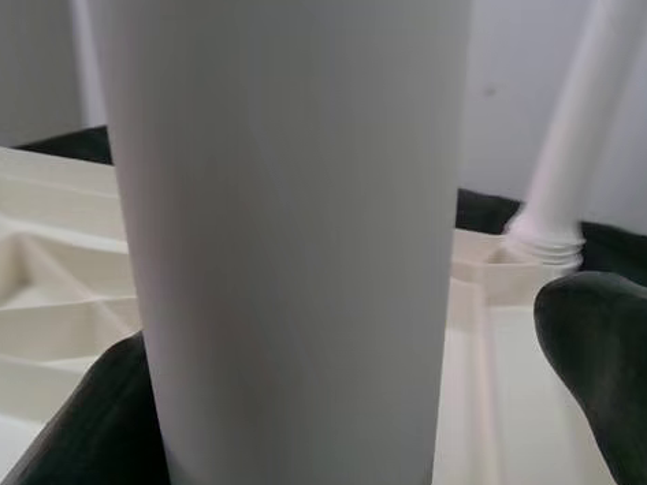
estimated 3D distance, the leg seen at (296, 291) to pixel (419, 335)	1.7 centimeters
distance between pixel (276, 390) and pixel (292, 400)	0.2 centimeters
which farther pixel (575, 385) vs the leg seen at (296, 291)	pixel (575, 385)
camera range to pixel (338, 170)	5.6 centimeters
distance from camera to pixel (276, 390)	6.0 centimeters
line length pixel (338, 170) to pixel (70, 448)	4.2 centimeters
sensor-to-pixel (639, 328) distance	7.2 centimeters
